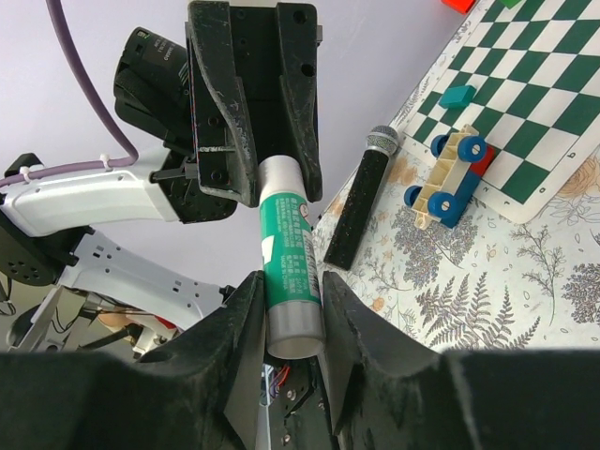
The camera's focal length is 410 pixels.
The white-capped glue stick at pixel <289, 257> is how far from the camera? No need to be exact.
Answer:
About 0.14 m from the camera.
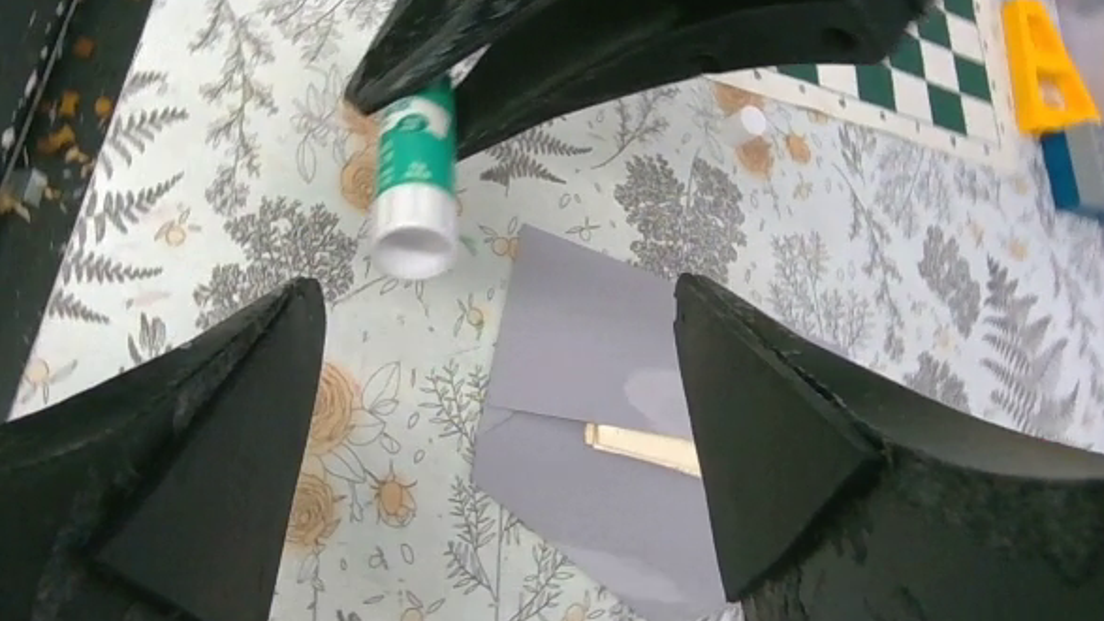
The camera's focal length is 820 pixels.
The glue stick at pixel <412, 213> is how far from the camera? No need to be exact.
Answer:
About 0.18 m from the camera.
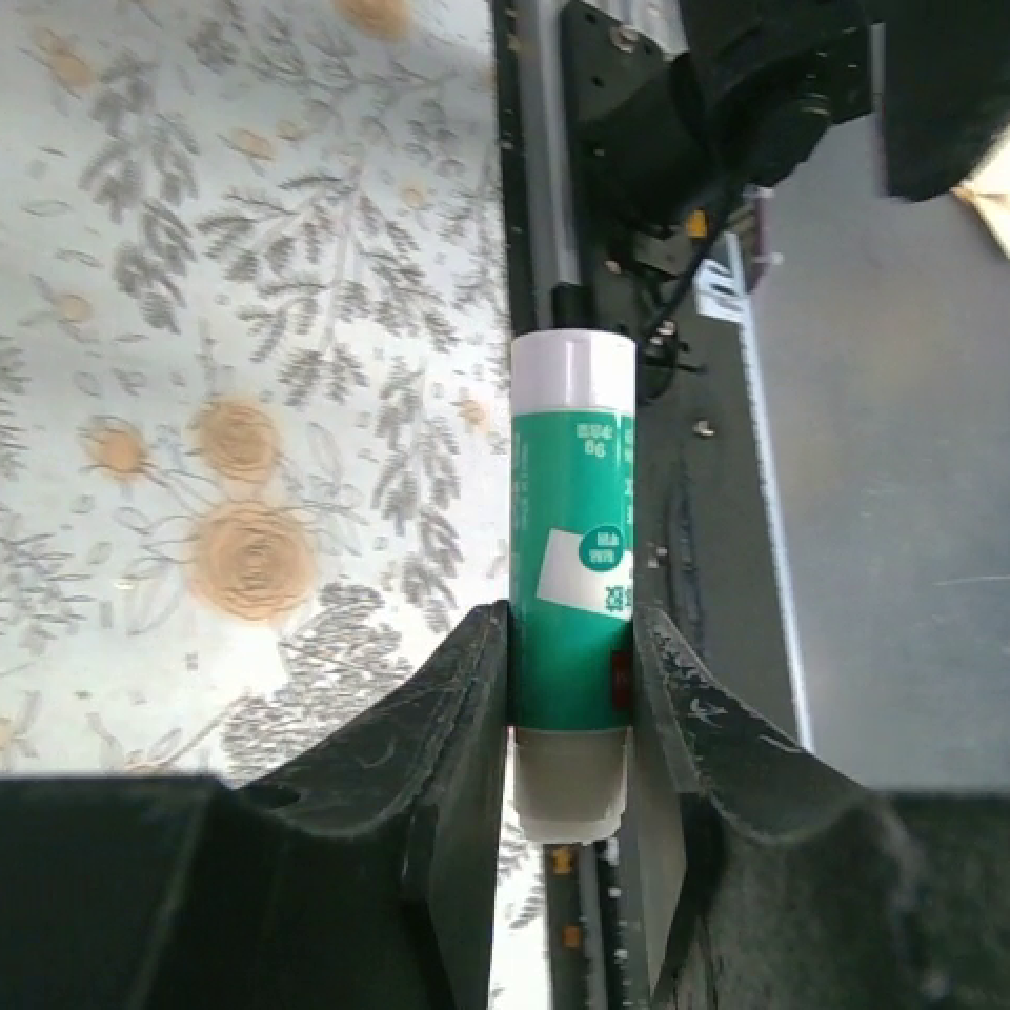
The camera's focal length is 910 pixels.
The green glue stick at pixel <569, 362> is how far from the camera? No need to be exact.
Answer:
About 0.13 m from the camera.
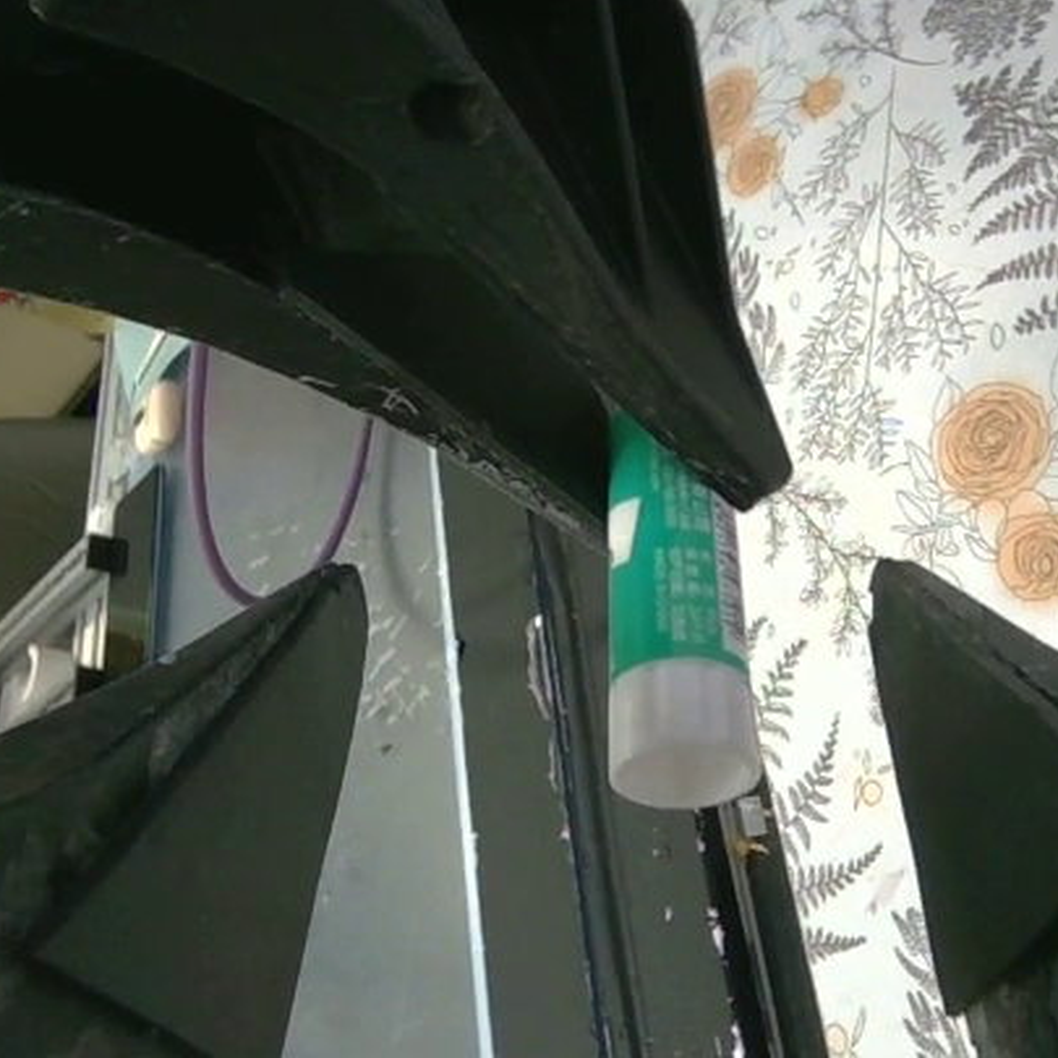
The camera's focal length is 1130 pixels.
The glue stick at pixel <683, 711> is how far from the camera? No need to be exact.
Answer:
About 0.14 m from the camera.
